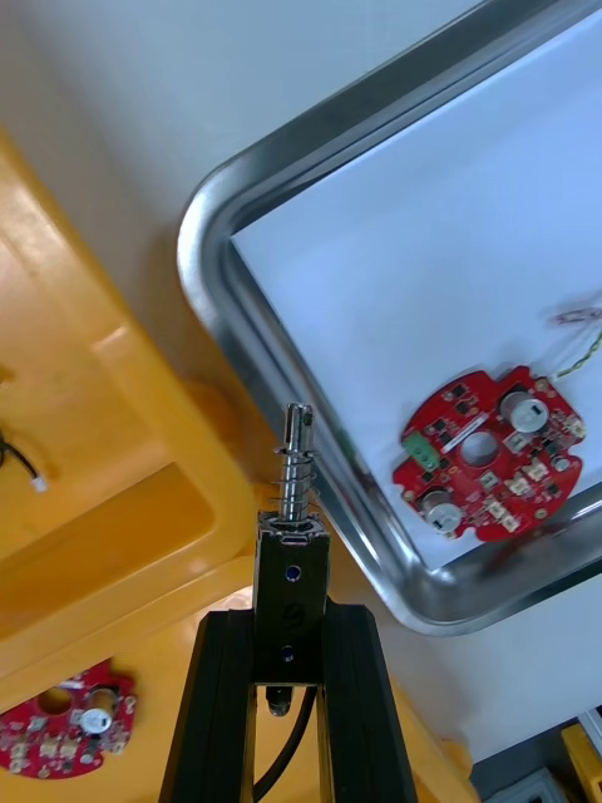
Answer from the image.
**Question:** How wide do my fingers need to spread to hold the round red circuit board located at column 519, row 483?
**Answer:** Around 8.8 cm, I'd say.

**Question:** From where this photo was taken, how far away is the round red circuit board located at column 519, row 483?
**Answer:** Depth: 24.2 cm.

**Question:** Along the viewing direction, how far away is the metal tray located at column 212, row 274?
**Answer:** Its depth is about 19.0 cm.

